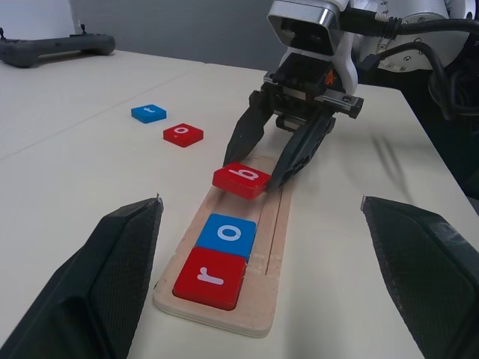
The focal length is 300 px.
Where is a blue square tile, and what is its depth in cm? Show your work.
Position in the image: (228, 235)
Opposite edges: (204, 227), (253, 241)
Size in pixels = √((253 − 204)² + (241 − 227)²) = 51 px
Real size ≈ 3.1 cm
Depth = focal length × real size / size in pixels = 300 × 3.1 / 51 = 18.2 cm
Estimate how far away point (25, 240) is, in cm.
17.6
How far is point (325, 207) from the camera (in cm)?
22.5
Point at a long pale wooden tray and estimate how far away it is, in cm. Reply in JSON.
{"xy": [250, 319], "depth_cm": 13.7}
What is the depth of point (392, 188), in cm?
25.8
